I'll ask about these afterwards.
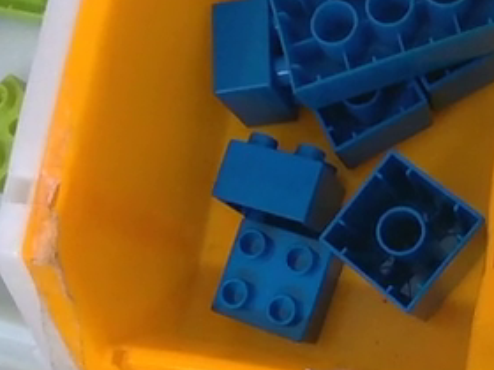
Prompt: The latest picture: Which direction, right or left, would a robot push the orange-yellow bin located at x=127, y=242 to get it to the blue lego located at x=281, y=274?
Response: Right.

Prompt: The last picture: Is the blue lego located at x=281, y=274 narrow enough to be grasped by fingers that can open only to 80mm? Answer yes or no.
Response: Yes.

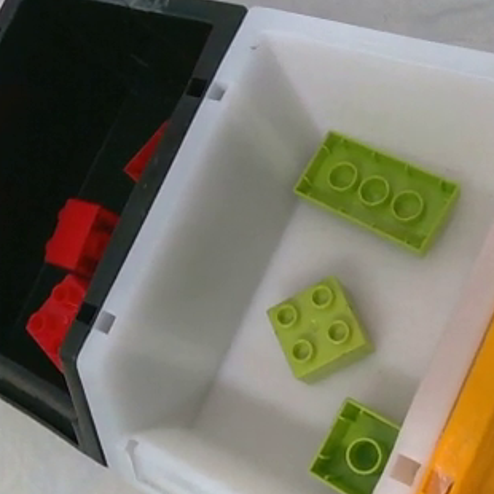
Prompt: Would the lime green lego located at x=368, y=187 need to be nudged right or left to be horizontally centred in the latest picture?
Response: Left.

